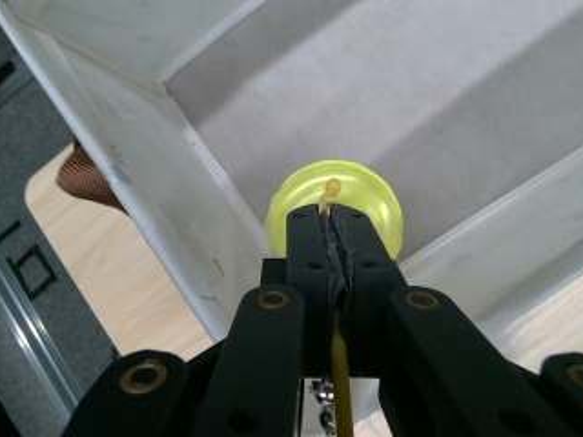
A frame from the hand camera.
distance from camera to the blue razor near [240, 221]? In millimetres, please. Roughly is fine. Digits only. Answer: Not found.
How far back from the lens is the point at [181, 210]? In millimetres, please. Roughly is fine. Digits only. Answer: 219
Distance from the point at [356, 101] to the point at [102, 51]? In millimetres, please. Roughly is fine. Digits only. Answer: 201
